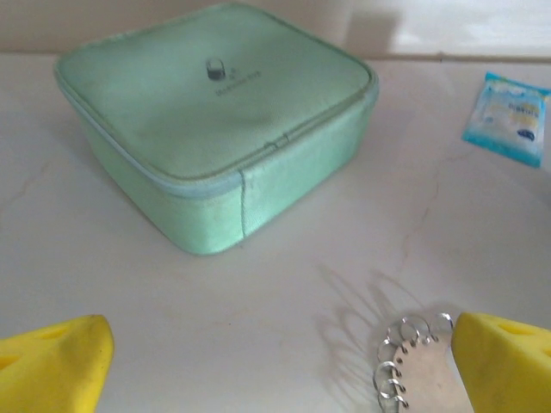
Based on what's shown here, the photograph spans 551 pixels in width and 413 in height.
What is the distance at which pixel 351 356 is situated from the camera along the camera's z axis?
0.827 feet

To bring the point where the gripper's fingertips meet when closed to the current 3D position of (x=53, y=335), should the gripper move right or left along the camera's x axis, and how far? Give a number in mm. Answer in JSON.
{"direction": "left", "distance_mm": 54}

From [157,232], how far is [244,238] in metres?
0.079

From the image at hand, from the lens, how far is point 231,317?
0.263 meters

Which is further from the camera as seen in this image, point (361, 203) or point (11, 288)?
point (361, 203)

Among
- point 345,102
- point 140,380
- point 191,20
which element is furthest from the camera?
point 191,20

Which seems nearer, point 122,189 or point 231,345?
point 231,345

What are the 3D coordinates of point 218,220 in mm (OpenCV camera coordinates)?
(-44, 11, 260)

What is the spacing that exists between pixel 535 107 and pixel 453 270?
314 mm

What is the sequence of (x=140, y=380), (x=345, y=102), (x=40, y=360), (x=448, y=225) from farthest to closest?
(x=448, y=225) → (x=345, y=102) → (x=140, y=380) → (x=40, y=360)

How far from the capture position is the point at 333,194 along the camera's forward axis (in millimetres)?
352

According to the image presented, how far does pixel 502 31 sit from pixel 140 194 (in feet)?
2.112

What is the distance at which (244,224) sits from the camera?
11.28 inches

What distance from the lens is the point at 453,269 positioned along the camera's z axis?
1.007ft

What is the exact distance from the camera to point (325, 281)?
289mm

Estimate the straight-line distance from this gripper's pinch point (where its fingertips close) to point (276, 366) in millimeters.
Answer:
171

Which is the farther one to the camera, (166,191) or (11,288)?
(11,288)

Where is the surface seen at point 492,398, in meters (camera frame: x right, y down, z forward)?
(0.050, 0.045, 0.078)

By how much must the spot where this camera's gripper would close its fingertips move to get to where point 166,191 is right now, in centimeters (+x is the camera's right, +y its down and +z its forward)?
(-7.8, -4.5, 14.3)

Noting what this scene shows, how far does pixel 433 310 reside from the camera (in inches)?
11.05

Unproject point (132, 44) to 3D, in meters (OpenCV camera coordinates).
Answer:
(-0.142, -0.159, 0.331)

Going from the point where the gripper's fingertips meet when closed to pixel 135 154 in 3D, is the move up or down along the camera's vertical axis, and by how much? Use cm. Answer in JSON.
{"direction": "up", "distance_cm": 7.2}

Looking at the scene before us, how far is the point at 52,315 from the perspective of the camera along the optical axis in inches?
9.93

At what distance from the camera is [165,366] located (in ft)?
0.779

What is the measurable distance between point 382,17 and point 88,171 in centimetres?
48.1

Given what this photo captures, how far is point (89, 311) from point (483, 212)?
38.0 cm

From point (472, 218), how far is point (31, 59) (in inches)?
23.27
